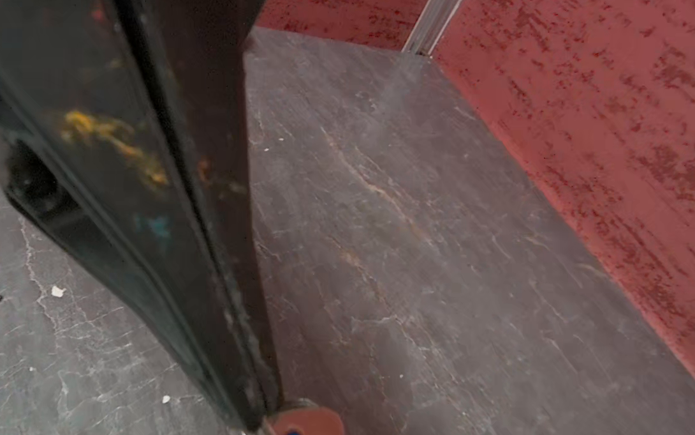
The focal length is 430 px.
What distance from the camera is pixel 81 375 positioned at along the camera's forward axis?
0.749ft

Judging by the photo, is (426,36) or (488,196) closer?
(488,196)

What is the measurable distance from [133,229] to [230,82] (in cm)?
3.0

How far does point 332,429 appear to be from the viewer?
0.101 m

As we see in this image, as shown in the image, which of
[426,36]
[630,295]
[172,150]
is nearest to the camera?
[172,150]

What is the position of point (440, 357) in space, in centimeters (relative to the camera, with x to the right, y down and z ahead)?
(7.4, 11.0, 37.3)

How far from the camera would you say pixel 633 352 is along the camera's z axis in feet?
1.619

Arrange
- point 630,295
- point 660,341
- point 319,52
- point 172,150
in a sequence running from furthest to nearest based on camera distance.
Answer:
1. point 319,52
2. point 630,295
3. point 660,341
4. point 172,150

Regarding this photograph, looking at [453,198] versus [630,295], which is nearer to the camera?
[453,198]

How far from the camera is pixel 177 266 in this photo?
6.8 centimetres

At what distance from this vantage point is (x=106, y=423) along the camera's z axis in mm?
219

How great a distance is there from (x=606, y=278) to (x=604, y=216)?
0.275ft

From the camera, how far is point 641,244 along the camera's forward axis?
0.584m

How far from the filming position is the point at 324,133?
1.704ft

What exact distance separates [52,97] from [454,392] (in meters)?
0.355

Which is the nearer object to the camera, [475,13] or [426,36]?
[475,13]

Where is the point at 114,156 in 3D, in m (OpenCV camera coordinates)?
(-0.036, -0.009, 0.061)

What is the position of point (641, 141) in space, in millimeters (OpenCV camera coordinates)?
(329, -77, 588)

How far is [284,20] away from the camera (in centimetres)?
71.7

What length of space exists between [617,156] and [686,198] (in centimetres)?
8.4

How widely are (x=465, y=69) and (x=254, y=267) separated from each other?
0.781m

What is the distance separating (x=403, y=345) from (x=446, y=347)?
0.043m

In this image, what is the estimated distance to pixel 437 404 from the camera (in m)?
0.339
